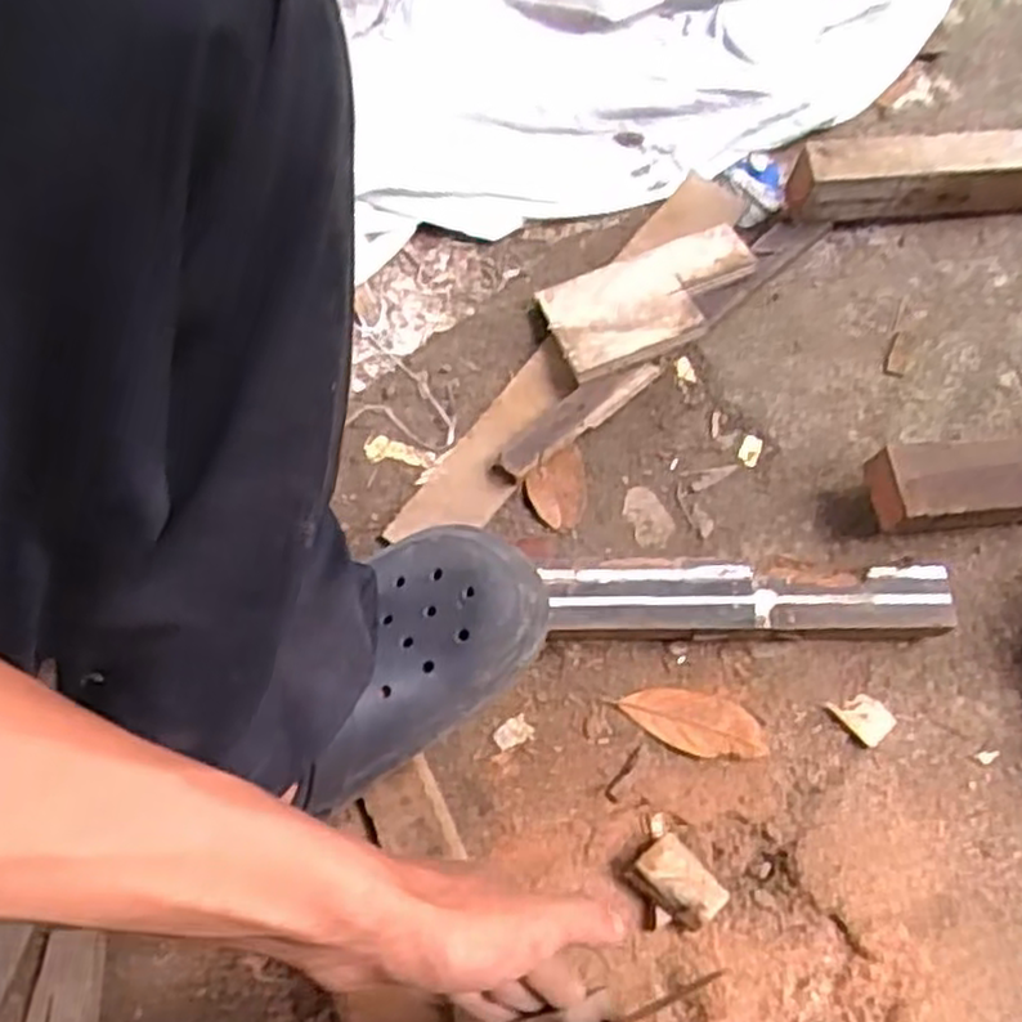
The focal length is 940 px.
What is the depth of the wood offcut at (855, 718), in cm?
65.9
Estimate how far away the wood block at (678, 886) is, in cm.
62.0
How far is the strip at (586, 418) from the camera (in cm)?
74.1
